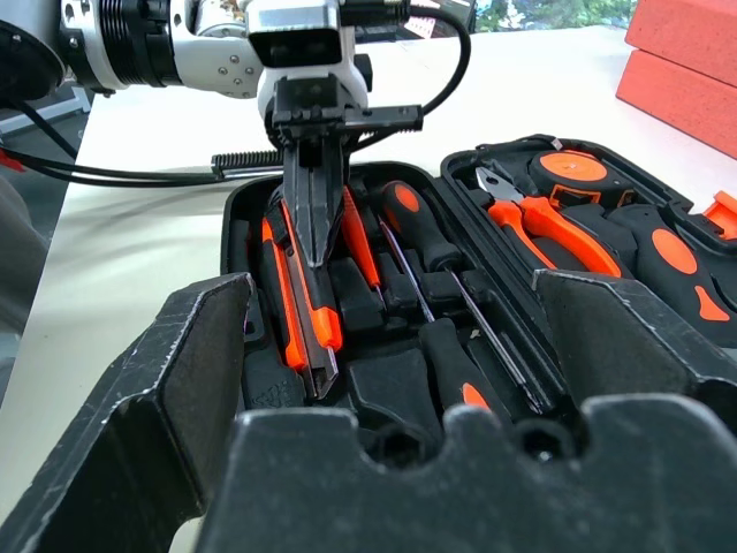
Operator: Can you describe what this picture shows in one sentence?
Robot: An open black case of orange and black hand tools sits on a white table, with a white and black robot arm reaching into it and dark gripper jaws in the foreground.
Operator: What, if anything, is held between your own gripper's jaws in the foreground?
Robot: Nothing that I can see.
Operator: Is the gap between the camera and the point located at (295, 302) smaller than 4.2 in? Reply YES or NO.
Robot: NO
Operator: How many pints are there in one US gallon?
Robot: There are eight pints in one US gallon.
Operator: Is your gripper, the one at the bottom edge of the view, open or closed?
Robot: It is open, with its two jaws spread wide apart.
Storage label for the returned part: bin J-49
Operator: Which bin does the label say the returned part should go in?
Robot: Bin J-49.
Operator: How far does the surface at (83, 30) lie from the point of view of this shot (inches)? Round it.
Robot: It's 10 in away.
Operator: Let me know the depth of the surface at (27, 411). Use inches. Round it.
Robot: Maybe 8 in.
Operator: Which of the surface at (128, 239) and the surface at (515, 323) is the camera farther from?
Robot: That's the surface at (128, 239).
